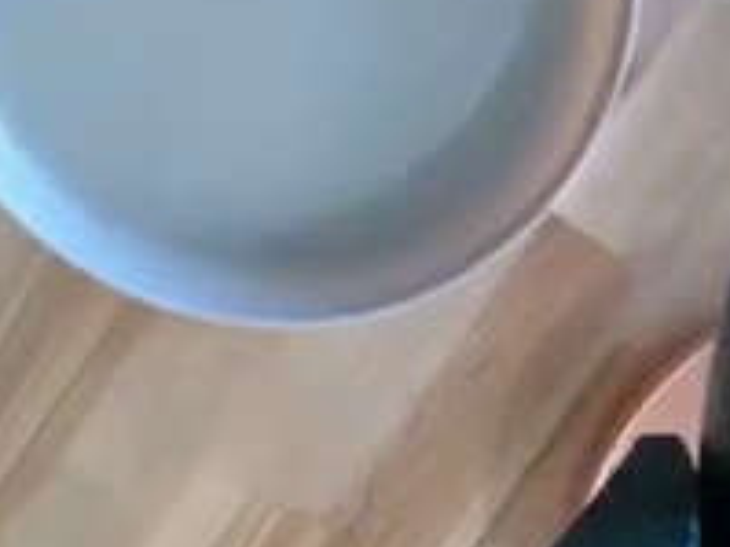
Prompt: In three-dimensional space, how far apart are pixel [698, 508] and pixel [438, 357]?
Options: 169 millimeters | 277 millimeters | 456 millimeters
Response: 277 millimeters

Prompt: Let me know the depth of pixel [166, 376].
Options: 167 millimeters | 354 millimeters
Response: 354 millimeters

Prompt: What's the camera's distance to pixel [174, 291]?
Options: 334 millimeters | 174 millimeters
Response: 334 millimeters

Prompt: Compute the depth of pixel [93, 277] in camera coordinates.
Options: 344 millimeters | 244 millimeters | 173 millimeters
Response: 344 millimeters

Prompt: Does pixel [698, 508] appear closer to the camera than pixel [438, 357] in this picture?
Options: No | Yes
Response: Yes

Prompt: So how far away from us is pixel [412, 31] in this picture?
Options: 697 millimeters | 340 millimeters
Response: 340 millimeters

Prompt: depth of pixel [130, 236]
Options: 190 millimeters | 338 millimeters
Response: 338 millimeters

